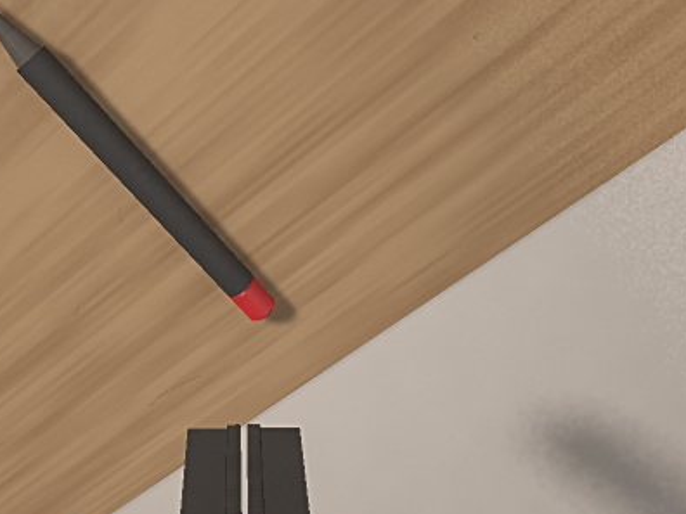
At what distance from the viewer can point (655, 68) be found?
227 millimetres

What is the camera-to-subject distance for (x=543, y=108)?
0.747ft

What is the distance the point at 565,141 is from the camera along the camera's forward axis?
23.4 centimetres

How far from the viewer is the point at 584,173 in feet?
0.789

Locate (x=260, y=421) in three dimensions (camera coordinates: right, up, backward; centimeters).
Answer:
(-3.2, -6.3, -27.1)

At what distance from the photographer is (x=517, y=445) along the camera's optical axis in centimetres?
29.4

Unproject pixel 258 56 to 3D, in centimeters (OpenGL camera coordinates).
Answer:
(-2.5, 5.8, -20.7)

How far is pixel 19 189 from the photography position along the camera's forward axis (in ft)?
0.701

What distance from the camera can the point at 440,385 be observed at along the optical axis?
27.4 centimetres

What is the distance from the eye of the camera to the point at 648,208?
251mm

